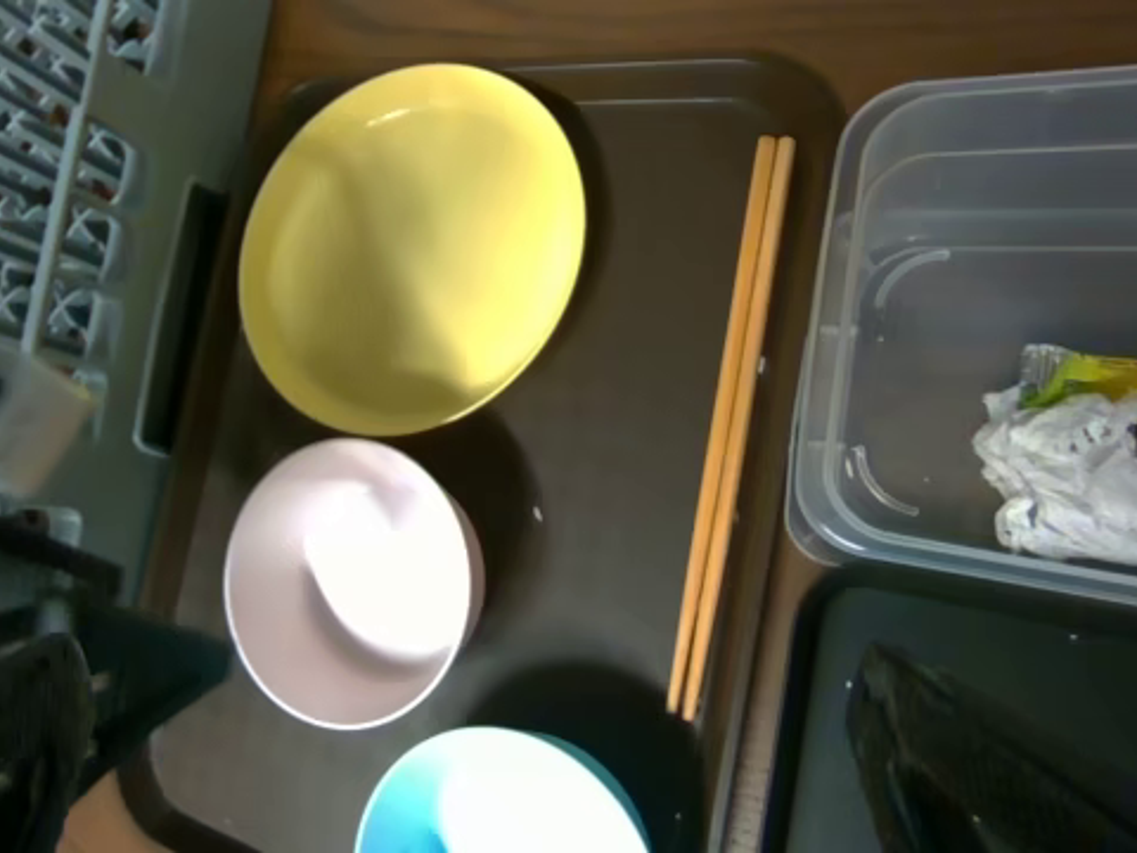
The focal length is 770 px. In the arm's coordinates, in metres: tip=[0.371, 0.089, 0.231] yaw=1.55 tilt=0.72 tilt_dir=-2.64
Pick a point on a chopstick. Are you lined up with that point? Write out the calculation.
Chopstick: pixel (775, 150)
Where the gripper would land if lowered vertically: (697, 611)
Offset right in the image ≈ 0.041 m
Offset up in the image ≈ 0.189 m
Image right, in the arm's axes = (cos(yaw), sin(yaw)) = (cos(1.55), sin(1.55)) = (0.021, 1.000)
Image up, in the arm's axes = (-sin(yaw), cos(yaw)) = (-1.000, 0.021)
Move = offset right * image right + offset up * image up = 0.041 * (0.021, 1.000) + 0.189 * (-1.000, 0.021) = (-0.188, 0.045) m
Goal = tip + move = (0.371, 0.089) + (-0.188, 0.045) = (0.183, 0.134) m
Length of the move = sqrt((-0.188)^2 + 0.045^2) = 0.193 m
Lined up (within 0.02 m)? 0.193 >= 0.02, so no
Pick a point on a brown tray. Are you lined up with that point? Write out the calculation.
Brown tray: pixel (569, 465)
Where the gripper would land if lowered vertically: (697, 611)
Offset right in the image ≈ -0.051 m
Offset up in the image ≈ 0.061 m
Image right, in the arm's axes = (cos(yaw), sin(yaw)) = (cos(1.55), sin(1.55)) = (0.021, 1.000)
Image up, in the arm's axes = (-sin(yaw), cos(yaw)) = (-1.000, 0.021)
Move = offset right * image right + offset up * image up = -0.051 * (0.021, 1.000) + 0.061 * (-1.000, 0.021) = (-0.062, -0.050) m
Goal = tip + move = (0.371, 0.089) + (-0.062, -0.050) = (0.309, 0.039) m
Length of the move = sqrt((-0.062)^2 + (-0.050)^2) = 0.080 m
Lined up (within 0.02 m)? 0.080 >= 0.02, so no
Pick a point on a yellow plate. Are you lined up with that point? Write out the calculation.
Yellow plate: pixel (410, 249)
Where the gripper would land if lowered vertically: (697, 611)
Offset right in the image ≈ -0.131 m
Offset up in the image ≈ 0.173 m
Image right, in the arm's axes = (cos(yaw), sin(yaw)) = (cos(1.55), sin(1.55)) = (0.021, 1.000)
Image up, in the arm's axes = (-sin(yaw), cos(yaw)) = (-1.000, 0.021)
Move = offset right * image right + offset up * image up = -0.131 * (0.021, 1.000) + 0.173 * (-1.000, 0.021) = (-0.176, -0.127) m
Goal = tip + move = (0.371, 0.089) + (-0.176, -0.127) = (0.195, -0.038) m
Length of the move = sqrt((-0.176)^2 + (-0.127)^2) = 0.217 m
Lined up (within 0.02 m)? 0.217 >= 0.02, so no
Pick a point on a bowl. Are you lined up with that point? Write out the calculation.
Bowl: pixel (354, 560)
Where the gripper would land if lowered vertically: (697, 611)
Offset right in the image ≈ -0.156 m
Offset up in the image ≈ 0.020 m
Image right, in the arm's axes = (cos(yaw), sin(yaw)) = (cos(1.55), sin(1.55)) = (0.021, 1.000)
Image up, in the arm's axes = (-sin(yaw), cos(yaw)) = (-1.000, 0.021)
Move = offset right * image right + offset up * image up = -0.156 * (0.021, 1.000) + 0.020 * (-1.000, 0.021) = (-0.023, -0.156) m
Goal = tip + move = (0.371, 0.089) + (-0.023, -0.156) = (0.348, -0.067) m
Length of the move = sqrt((-0.023)^2 + (-0.156)^2) = 0.158 m
Lined up (within 0.02 m)? 0.158 >= 0.02, so no
